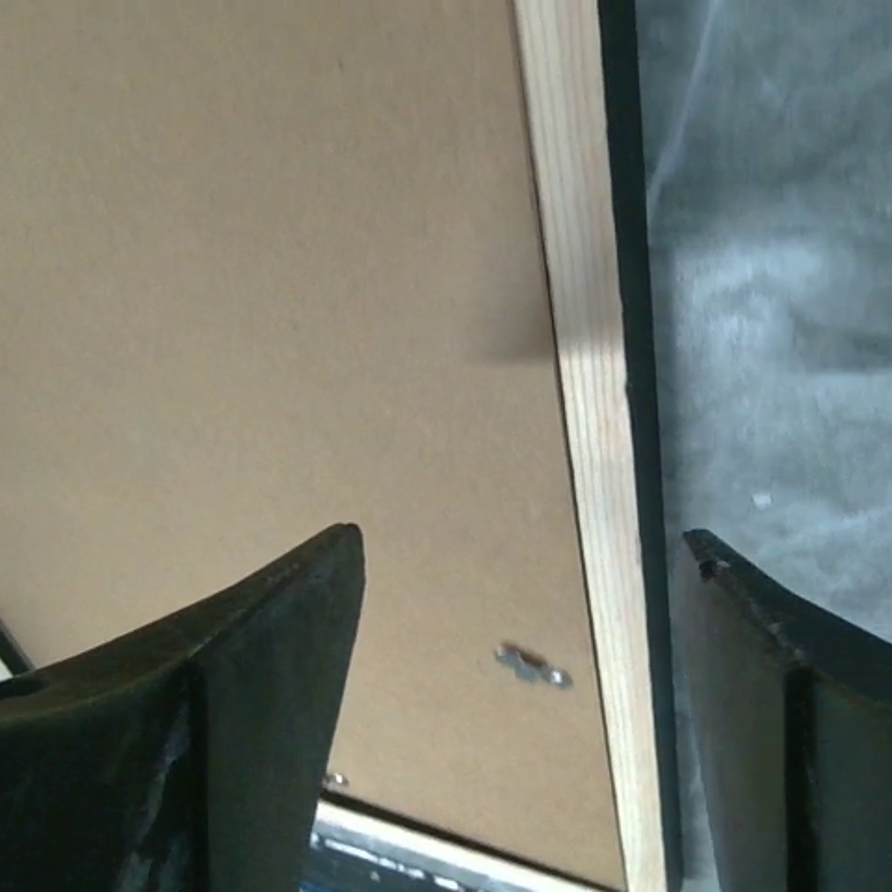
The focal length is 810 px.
Measured from the fingertips, the brown backing board at [144, 236] is 5.7 inches away.
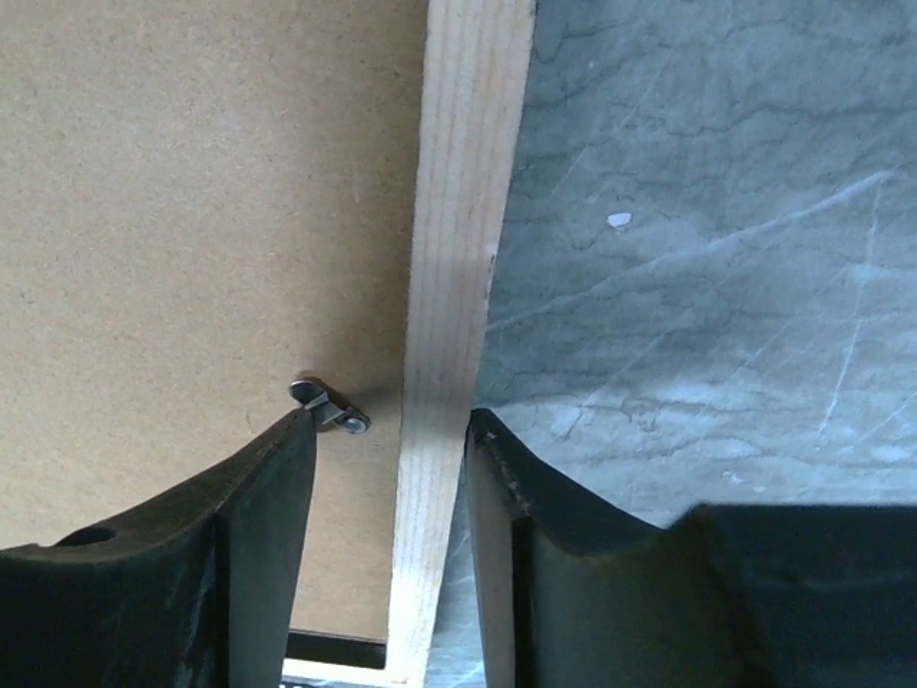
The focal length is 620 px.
Measured from the fingertips, the brown backing board at [105, 187] is 3.1 inches away.
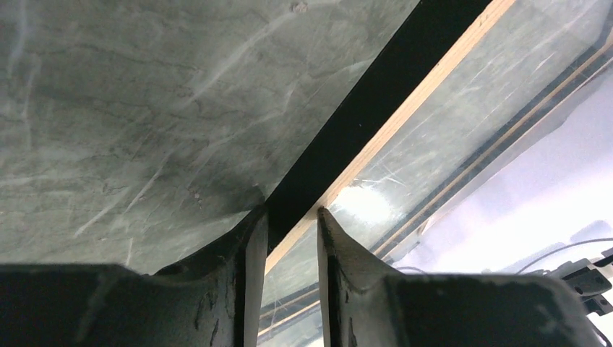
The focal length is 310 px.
Measured from the fingertips, the pane at [539, 53] is 8.9 inches away.
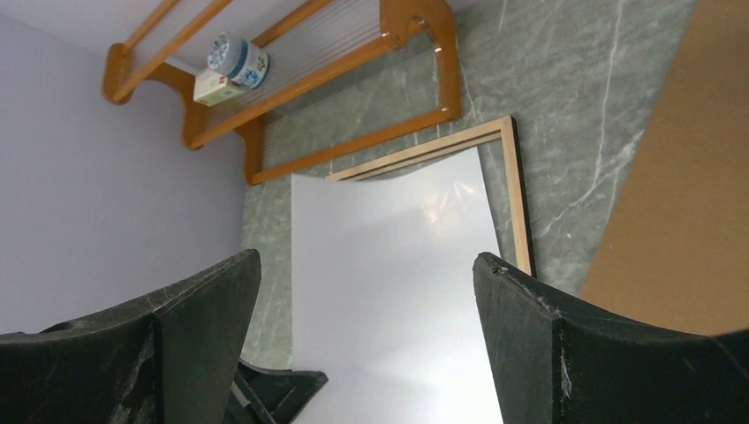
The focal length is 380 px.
Measured from the fingertips, the brown backing board at [667, 280] is 14.4 inches away.
